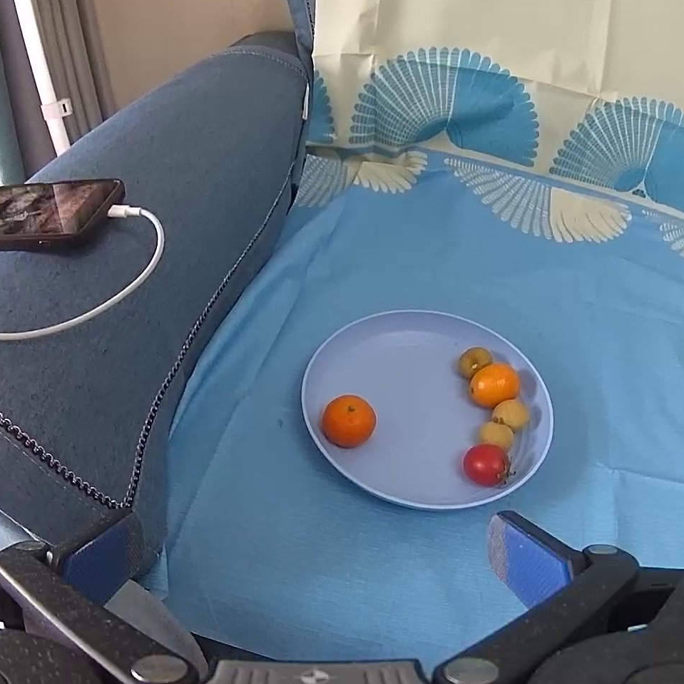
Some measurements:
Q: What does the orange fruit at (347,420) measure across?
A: Maybe 3.7 centimetres.
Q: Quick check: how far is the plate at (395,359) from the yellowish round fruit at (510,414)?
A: Best guess: 10.6 centimetres.
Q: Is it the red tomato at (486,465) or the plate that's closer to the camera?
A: the red tomato
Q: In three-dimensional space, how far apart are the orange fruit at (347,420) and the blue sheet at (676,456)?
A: Around 28.2 centimetres, point to point.
